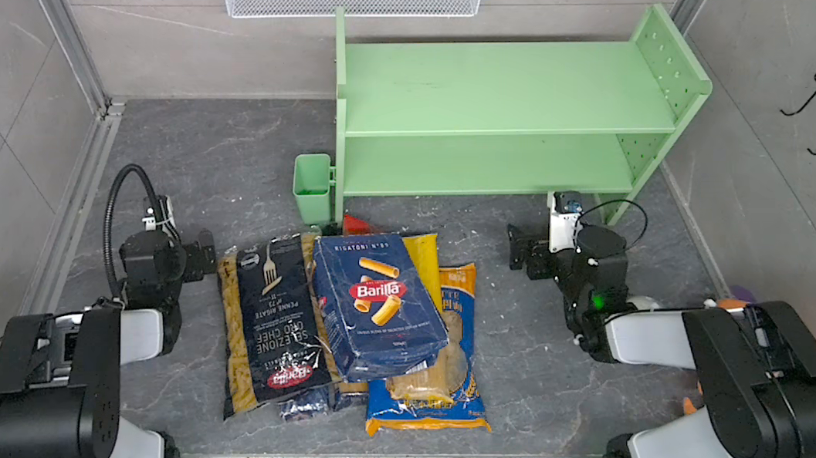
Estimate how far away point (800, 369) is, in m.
0.491
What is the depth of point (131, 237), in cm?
75.8
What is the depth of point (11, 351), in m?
0.477
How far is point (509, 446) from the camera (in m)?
0.799
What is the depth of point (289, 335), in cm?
80.9
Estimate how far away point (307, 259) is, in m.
0.878
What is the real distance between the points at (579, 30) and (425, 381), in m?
0.751
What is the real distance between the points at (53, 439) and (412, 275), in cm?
51.2
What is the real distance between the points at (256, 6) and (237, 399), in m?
0.628
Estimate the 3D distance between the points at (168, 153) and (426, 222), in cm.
53.0
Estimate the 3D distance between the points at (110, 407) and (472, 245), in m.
0.683
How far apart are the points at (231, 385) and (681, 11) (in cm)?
103.8
